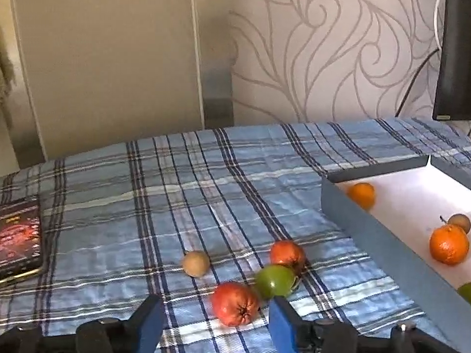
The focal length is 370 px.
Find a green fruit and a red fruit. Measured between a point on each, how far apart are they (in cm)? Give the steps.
Green fruit: at (273, 279), depth ≈ 29.0 cm
Red fruit: at (235, 304), depth ≈ 26.5 cm
Difference in the image plane ≈ 3.5 cm
Depth difference = 29.0 - 26.5 = 2.5 cm
Total distance = sqrt(difference in the image plane^2 + depth difference^2) = sqrt(3.5^2 + 2.5^2) = 4.3 cm
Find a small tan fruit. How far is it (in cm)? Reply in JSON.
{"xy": [194, 263], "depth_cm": 31.8}
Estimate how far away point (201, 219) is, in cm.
39.9
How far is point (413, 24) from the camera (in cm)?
65.2
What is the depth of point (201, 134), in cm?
53.5
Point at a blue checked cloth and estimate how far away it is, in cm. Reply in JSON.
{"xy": [123, 210], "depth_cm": 42.3}
